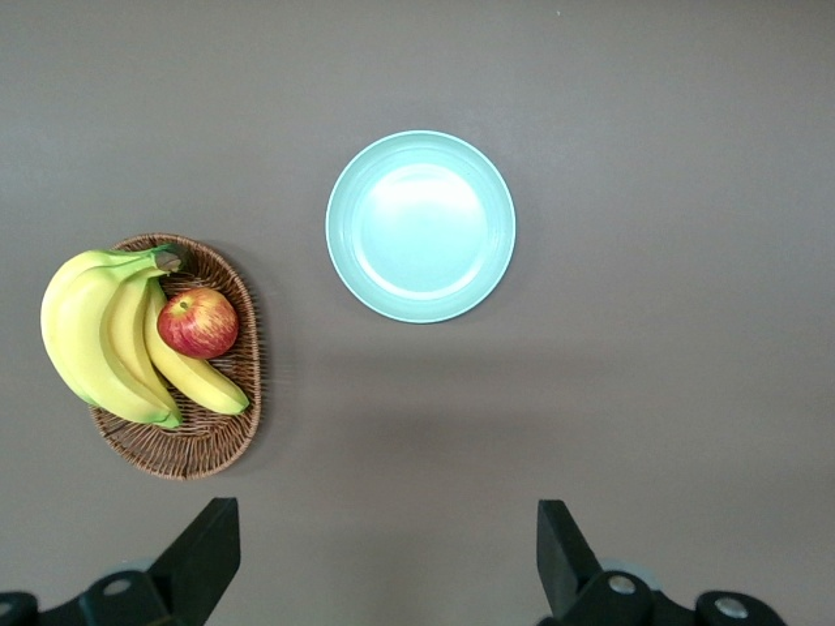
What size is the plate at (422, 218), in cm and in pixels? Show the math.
Physical size ≈ 19.8 cm
Edges: (420, 131), (420, 322)
Apparent size = 322 - 131 = 191 px
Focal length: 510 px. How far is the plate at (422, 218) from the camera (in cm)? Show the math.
Distance from the camera = focal length · physical size / apparent size = 510 · 19.8 / 191 = 52.9 cm
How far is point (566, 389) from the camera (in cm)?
56.3
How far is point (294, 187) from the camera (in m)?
0.551
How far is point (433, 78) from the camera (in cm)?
52.6
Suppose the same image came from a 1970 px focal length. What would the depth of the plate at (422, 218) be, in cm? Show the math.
Distance from the camera = focal length · physical size / apparent size = 1970 · 19.8 / 191 = 204.2 cm
